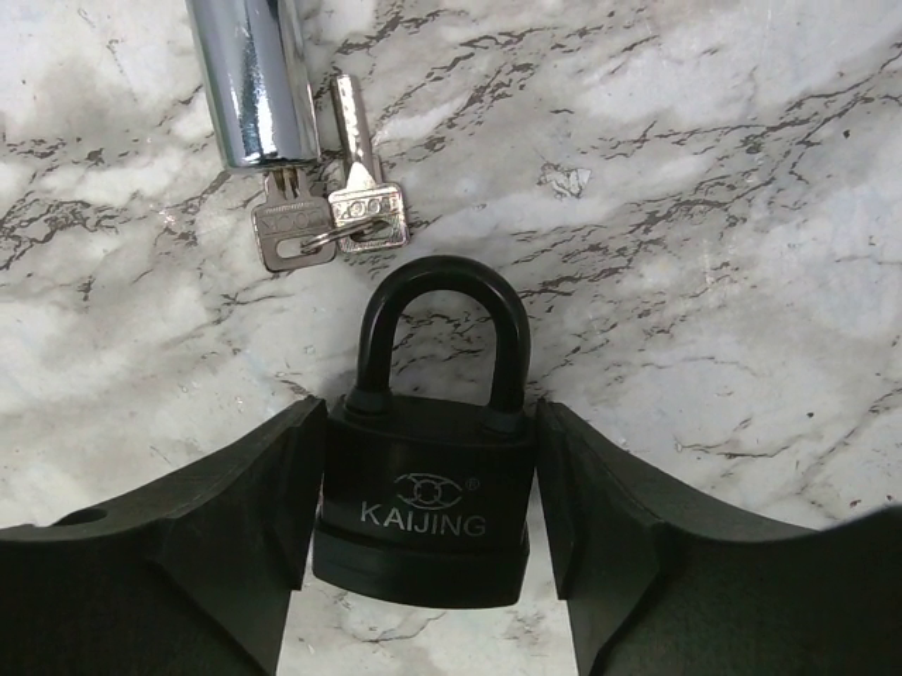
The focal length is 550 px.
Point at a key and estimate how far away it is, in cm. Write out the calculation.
Pixel: (368, 204)
Edges: (338, 77), (377, 250)
Apparent size = √((377 − 338)² + (250 − 77)²) = 177 px
True size ≈ 4.0 cm
Depth = focal length × true size ÷ apparent size = 550 × 4.0 ÷ 177 = 12.4 cm
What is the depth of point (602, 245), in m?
0.135
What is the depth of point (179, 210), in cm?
14.1
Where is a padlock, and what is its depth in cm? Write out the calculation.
Pixel: (420, 524)
Edges: (415, 604), (447, 256)
Apparent size = √((447 − 415)² + (604 − 256)²) = 349 px
True size ≈ 8.5 cm
Depth = focal length × true size ÷ apparent size = 550 × 8.5 ÷ 349 = 13.4 cm
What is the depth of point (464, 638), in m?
0.185
